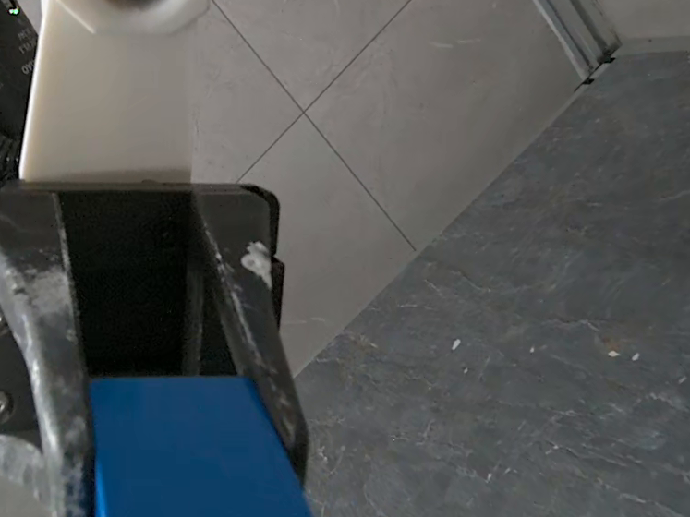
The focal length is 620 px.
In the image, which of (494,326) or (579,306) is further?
(494,326)

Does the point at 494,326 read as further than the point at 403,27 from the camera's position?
No

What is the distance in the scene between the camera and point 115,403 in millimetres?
98

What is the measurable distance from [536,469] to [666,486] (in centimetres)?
7.4

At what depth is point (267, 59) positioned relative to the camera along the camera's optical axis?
678 mm

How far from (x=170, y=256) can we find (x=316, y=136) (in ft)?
1.905

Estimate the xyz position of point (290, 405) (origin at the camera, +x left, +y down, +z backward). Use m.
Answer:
(0.010, 0.024, -0.109)

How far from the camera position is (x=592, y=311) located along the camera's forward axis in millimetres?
505

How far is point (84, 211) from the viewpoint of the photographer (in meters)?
0.142

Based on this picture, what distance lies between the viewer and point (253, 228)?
5.84 inches

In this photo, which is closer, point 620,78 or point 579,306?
point 579,306

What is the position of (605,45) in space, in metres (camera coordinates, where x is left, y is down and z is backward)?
(-0.262, -0.212, -0.757)

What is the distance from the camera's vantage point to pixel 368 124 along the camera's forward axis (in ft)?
2.419

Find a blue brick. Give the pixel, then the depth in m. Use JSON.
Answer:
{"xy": [203, 507], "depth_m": 0.086}

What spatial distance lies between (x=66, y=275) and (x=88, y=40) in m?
0.054

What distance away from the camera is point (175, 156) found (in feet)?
0.505

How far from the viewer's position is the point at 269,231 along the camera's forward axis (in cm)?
15.0

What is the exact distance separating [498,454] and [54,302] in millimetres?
405
